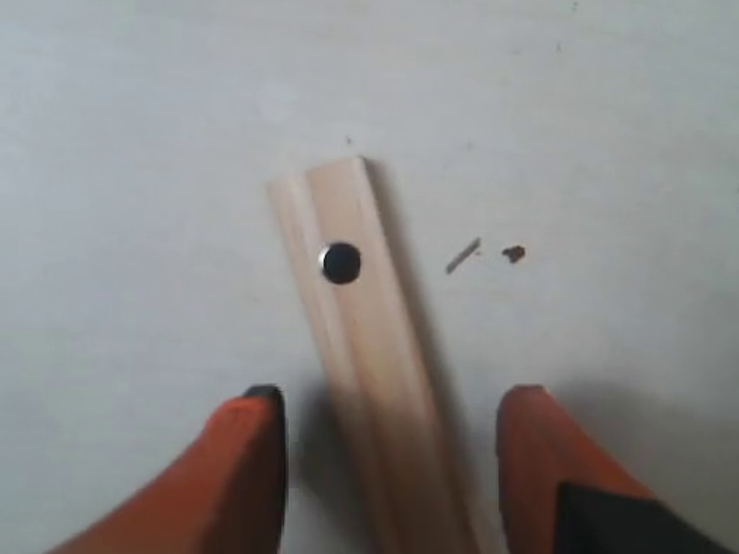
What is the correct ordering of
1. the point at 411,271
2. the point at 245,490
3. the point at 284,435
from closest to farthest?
1. the point at 245,490
2. the point at 284,435
3. the point at 411,271

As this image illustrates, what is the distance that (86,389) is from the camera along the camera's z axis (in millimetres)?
132

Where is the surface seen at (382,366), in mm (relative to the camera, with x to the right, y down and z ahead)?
(2, 16, 131)

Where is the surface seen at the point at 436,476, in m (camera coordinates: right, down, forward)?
(0.012, 0.036, 0.132)

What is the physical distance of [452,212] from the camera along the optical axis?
0.438 feet

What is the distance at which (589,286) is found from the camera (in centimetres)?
13.7

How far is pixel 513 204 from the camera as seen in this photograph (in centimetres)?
13.4

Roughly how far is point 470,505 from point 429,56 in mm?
85

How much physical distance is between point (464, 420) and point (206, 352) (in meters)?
0.050

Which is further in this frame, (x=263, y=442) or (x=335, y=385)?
(x=335, y=385)

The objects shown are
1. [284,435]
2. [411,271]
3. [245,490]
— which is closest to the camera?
[245,490]

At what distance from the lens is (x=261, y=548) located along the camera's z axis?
102 millimetres

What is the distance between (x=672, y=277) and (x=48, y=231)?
0.379 ft

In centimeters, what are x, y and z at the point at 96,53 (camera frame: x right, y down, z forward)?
(-4.8, -3.9, 12.7)

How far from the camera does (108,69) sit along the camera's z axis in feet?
0.416

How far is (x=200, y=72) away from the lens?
0.420 feet

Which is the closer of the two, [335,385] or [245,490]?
[245,490]

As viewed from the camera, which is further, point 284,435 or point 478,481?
point 478,481

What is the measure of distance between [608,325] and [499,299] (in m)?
0.022

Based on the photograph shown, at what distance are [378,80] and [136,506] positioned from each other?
83 millimetres

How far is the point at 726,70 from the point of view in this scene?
13.5 centimetres

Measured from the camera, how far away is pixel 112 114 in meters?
0.128
